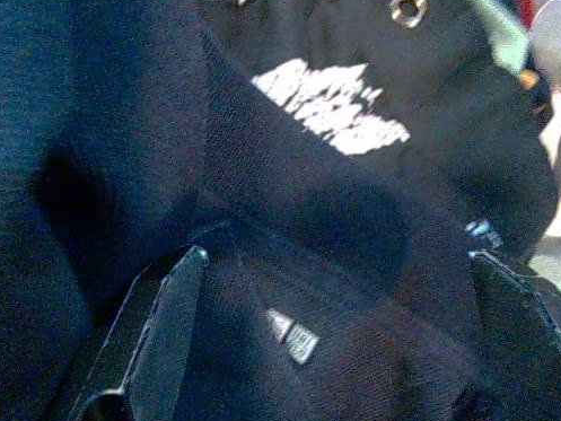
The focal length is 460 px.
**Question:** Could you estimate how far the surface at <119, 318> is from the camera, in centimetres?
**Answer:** I'd estimate 8.0 centimetres.

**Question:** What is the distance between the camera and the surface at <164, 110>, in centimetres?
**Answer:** The depth is 9.4 centimetres.

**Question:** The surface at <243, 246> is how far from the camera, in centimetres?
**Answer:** The surface at <243, 246> sits about 11.6 centimetres away.

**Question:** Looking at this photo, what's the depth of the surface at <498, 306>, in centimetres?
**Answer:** Looks like 9.3 centimetres.

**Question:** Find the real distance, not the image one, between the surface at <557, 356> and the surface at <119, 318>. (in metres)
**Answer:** That's roughly 0.072 metres.

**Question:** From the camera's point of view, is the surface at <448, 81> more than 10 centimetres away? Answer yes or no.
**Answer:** Yes

